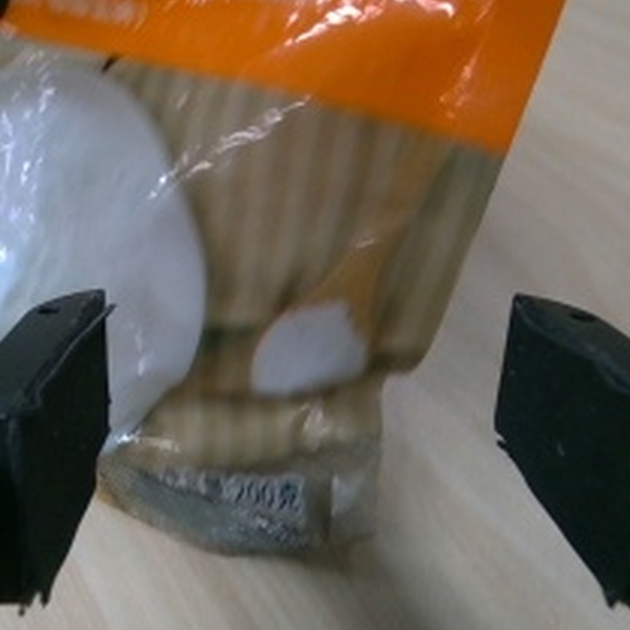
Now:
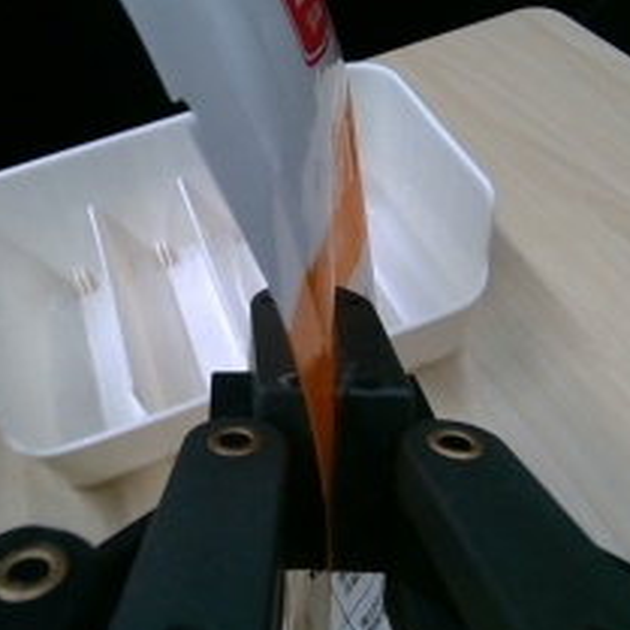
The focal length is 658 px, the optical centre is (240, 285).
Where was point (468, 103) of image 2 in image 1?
out of view
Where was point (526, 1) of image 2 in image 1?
out of view
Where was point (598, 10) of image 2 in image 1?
out of view
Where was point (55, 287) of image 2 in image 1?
out of view
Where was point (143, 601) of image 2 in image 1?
on the gripper
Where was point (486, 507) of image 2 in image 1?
on the gripper
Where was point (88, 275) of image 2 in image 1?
out of view
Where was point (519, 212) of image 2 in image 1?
out of view
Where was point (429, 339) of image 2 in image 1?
out of view
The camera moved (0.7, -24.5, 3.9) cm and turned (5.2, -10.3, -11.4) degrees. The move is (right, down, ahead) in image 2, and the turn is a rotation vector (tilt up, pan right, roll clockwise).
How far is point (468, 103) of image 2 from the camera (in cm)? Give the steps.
In image 1: out of view, so can't triangulate
Depth by eye ≈ 45.6 cm
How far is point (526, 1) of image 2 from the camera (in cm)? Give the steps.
In image 1: out of view, so can't triangulate
Depth by eye ≈ 123.4 cm
